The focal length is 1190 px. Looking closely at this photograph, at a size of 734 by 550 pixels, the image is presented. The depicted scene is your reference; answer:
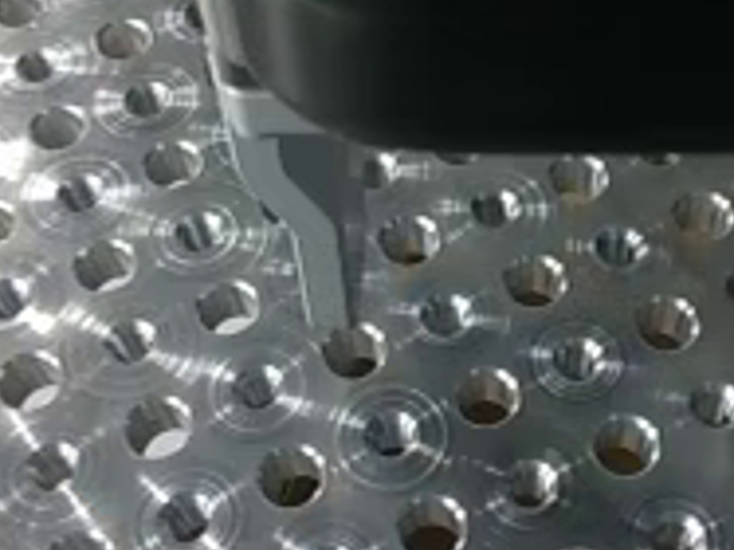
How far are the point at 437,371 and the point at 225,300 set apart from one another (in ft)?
0.12

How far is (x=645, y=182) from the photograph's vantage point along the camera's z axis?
0.18 m

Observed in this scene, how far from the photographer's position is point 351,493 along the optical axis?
161 mm

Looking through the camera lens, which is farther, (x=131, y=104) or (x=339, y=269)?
(x=131, y=104)

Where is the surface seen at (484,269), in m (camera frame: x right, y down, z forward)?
(0.018, -0.001, 0.177)

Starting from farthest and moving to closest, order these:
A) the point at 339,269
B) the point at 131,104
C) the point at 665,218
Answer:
the point at 131,104 > the point at 665,218 > the point at 339,269

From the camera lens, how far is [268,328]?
0.17m

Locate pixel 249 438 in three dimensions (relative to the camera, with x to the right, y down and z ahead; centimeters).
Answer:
(-1.6, 2.2, 16.6)

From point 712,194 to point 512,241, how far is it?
32mm

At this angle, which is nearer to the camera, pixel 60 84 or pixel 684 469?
pixel 684 469

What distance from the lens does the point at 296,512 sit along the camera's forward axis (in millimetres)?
160

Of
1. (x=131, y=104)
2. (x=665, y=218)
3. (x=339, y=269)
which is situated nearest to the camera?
(x=339, y=269)

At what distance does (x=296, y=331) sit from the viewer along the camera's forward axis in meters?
0.17

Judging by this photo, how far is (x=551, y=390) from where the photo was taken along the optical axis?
166mm

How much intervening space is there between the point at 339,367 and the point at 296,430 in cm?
1.4

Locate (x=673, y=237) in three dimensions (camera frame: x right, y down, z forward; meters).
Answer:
(0.046, -0.006, 0.177)

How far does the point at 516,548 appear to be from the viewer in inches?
6.09

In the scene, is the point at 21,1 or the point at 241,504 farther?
the point at 21,1

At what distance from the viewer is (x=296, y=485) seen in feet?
0.56

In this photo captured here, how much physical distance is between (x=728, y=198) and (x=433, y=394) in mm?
56

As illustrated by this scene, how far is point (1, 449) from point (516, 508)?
0.231 ft

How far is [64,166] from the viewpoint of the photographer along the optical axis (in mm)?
193

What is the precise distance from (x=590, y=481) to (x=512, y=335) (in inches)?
0.95
